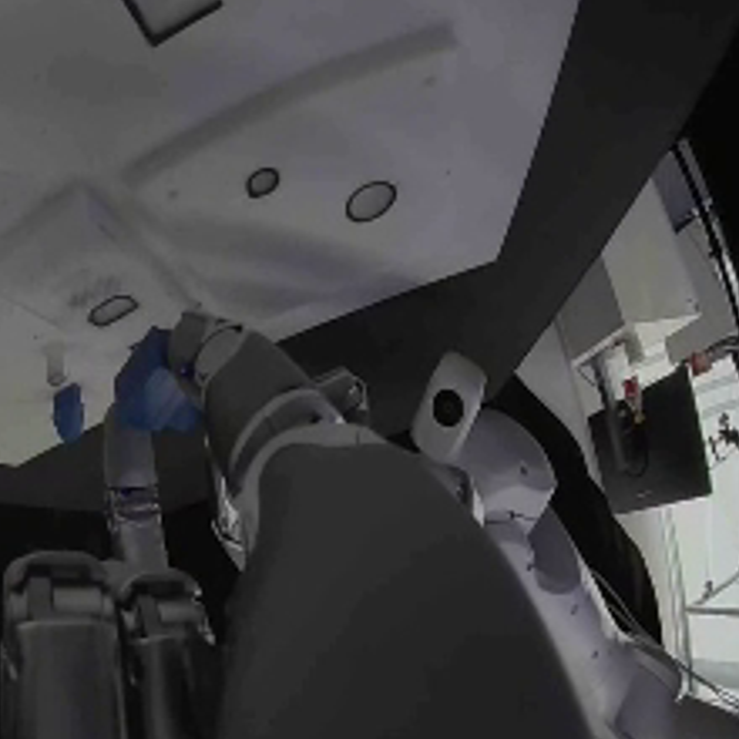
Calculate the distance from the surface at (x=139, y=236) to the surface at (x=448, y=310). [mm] 237 mm
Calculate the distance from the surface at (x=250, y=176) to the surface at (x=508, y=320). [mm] 300 mm
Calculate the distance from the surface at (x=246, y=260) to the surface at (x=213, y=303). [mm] 36 mm
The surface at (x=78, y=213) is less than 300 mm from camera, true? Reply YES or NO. YES
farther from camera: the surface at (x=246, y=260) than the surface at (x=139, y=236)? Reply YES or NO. YES
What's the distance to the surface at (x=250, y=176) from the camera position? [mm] 155 mm
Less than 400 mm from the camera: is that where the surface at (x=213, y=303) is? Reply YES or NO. YES
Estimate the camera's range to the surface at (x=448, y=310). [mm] 350 mm
